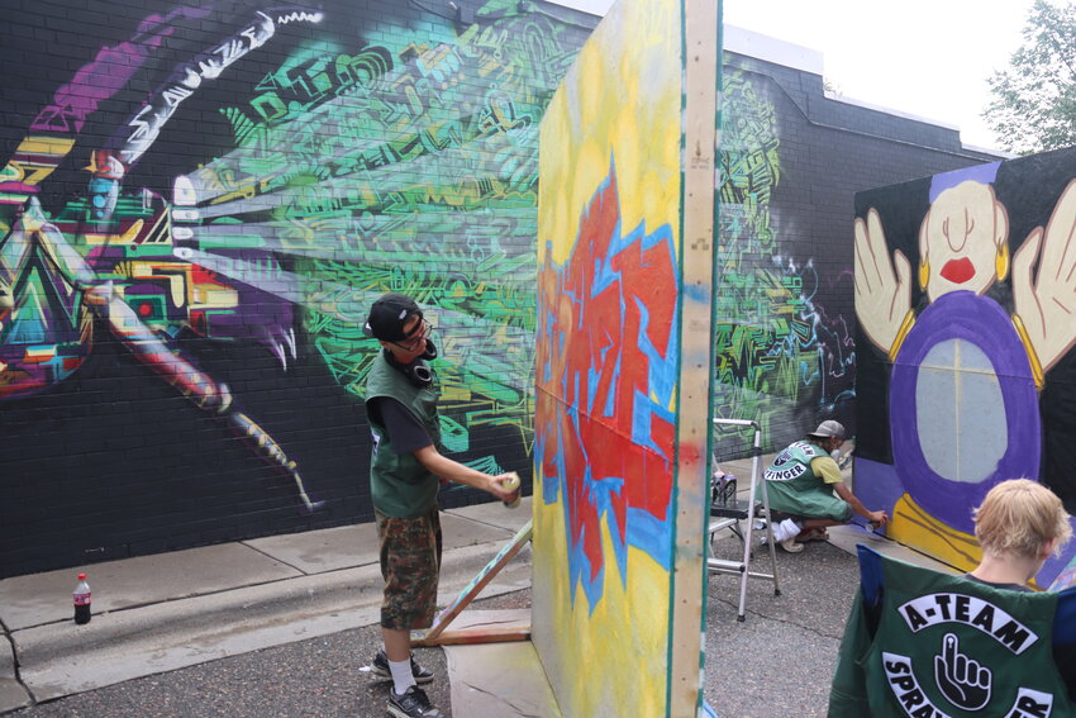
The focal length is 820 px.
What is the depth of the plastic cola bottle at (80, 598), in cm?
464.8
